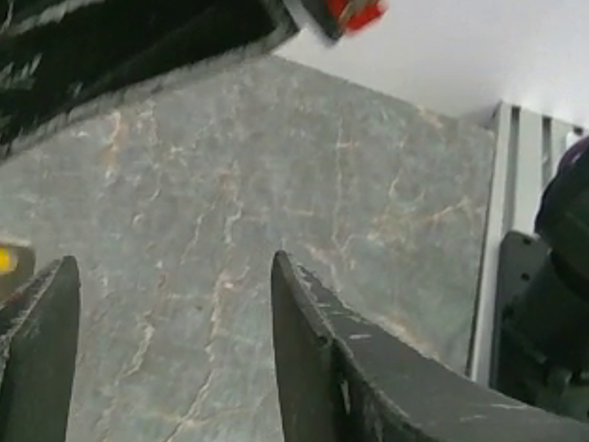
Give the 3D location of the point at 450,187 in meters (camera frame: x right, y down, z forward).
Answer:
(0.122, -0.028, 0.613)

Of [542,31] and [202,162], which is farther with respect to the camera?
[542,31]

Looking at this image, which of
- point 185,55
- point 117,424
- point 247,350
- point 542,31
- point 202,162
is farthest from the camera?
point 542,31

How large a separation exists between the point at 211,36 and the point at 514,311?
395 millimetres

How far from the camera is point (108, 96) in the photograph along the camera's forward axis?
14.2cm

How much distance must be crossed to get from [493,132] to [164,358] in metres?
0.419

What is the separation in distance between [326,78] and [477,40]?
143mm

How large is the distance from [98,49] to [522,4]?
61.2 cm

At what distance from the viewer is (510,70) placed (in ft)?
2.356

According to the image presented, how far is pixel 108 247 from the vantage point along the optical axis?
0.459 meters

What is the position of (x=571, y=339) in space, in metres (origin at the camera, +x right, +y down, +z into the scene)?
(0.157, 0.068, 0.457)

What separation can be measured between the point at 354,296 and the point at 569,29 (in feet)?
1.170

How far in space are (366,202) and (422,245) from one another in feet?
0.174

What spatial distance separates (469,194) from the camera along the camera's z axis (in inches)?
24.06

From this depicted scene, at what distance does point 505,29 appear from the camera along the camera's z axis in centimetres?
69.5

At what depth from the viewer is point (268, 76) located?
67.0 cm

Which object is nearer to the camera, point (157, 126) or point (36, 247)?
point (36, 247)

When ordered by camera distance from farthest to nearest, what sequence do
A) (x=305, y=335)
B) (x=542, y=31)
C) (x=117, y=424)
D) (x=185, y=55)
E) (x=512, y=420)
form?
(x=542, y=31) > (x=117, y=424) > (x=185, y=55) > (x=305, y=335) > (x=512, y=420)

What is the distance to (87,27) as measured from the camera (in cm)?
13.2

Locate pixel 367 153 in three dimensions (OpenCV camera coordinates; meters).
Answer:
(0.058, -0.056, 0.618)

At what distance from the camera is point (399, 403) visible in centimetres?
8.3

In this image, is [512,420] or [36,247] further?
[36,247]

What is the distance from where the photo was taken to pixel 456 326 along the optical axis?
49.5 cm
